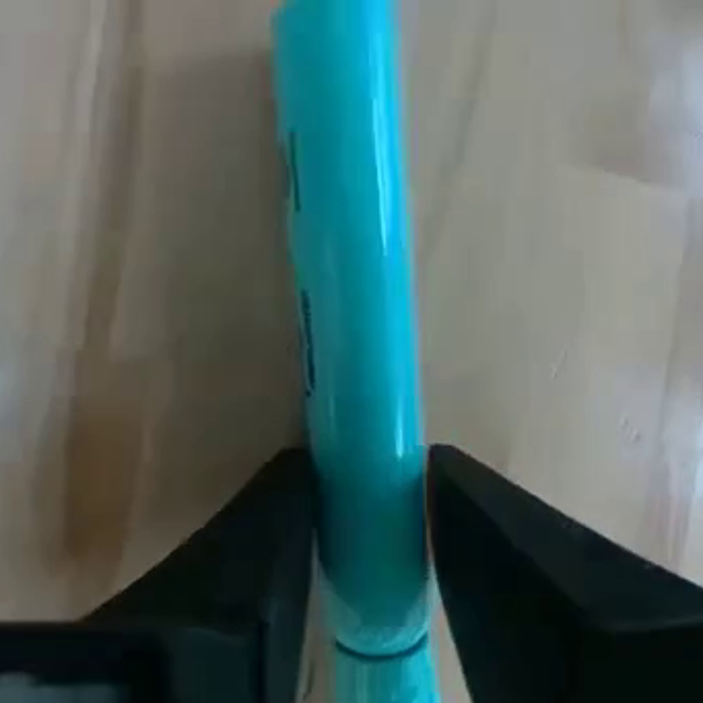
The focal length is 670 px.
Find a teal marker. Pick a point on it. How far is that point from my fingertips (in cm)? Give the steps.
Where the fingertips would meet: at (381, 479), depth ≈ 10.9 cm
Teal marker: at (351, 353), depth ≈ 9.0 cm
Forward = object depth − fingertip depth = 9.0 − 10.9 = -1.9 cm
Right of the fingertips ≈ -0.6 cm
Down from the fingertips ≈ -2.0 cm
Total distance = √(forward² + right² + down²) = √((-1.9)² + (-0.6)² + (-2.0)²) = 2.8 cm
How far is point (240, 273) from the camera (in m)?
0.10
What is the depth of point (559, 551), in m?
0.07
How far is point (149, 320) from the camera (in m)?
0.10
